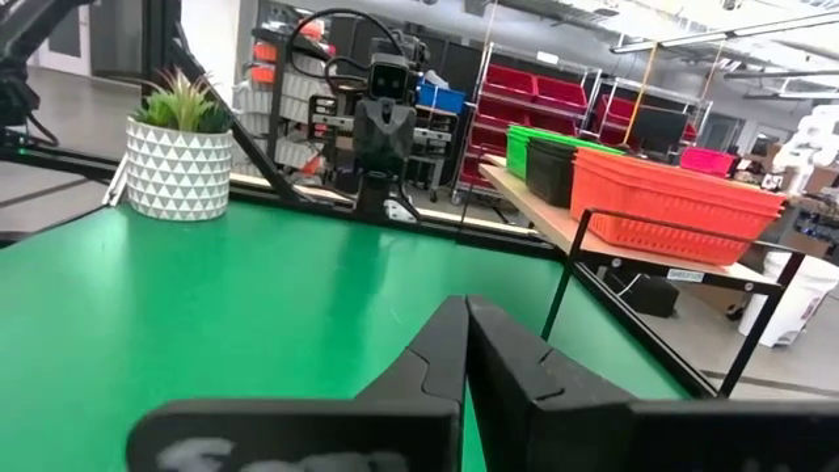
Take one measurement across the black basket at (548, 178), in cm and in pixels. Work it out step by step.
True span: about 6.6 cm
Edges: (546, 200), (552, 142)
Span in the image = sqrt((552 - 546)^2 + (200 - 142)^2) = 58 px
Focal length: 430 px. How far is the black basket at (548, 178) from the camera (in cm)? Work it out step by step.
Depth = focal length * true span / span in the image = 430 * 6.6 / 58 = 48.9 cm
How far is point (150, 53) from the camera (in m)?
0.618
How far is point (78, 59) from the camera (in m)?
4.535
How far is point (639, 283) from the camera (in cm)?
306.0
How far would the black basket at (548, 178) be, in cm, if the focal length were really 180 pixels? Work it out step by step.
Depth = focal length * true span / span in the image = 180 * 6.6 / 58 = 20.5 cm
